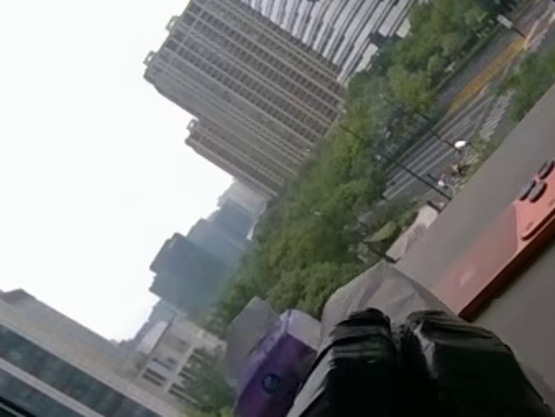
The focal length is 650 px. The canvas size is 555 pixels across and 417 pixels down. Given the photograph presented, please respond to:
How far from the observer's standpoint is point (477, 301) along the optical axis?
0.401 metres

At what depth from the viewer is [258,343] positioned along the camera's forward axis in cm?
66.9

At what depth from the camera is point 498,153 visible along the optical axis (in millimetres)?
598

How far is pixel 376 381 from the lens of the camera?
66 millimetres

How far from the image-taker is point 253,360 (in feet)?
2.182

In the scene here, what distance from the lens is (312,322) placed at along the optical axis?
667mm

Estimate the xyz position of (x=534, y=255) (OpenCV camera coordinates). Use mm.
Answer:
(152, 28, 375)

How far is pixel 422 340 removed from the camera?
0.250 feet

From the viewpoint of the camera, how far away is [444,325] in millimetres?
81

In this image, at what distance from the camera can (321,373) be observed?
2.82 inches

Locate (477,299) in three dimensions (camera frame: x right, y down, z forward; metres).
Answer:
(0.126, 0.058, 0.400)
